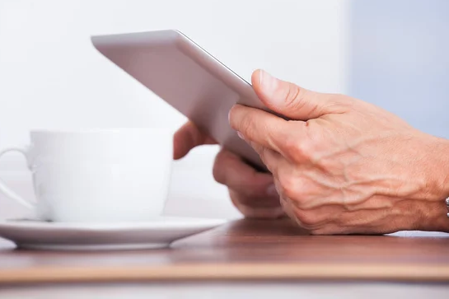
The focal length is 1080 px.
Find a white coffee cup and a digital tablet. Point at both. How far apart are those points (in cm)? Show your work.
White coffee cup: pixel (95, 175), depth ≈ 63.8 cm
Digital tablet: pixel (185, 81), depth ≈ 79.5 cm
Difference across the image ≈ 8.1 cm
Depth difference = 79.5 - 63.8 = 15.7 cm
Total distance = √(difference across the image² + depth difference²) = √(8.1² + 15.7²) = 17.7 cm
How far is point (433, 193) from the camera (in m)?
0.770
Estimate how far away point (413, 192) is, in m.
0.773
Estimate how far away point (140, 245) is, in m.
0.618
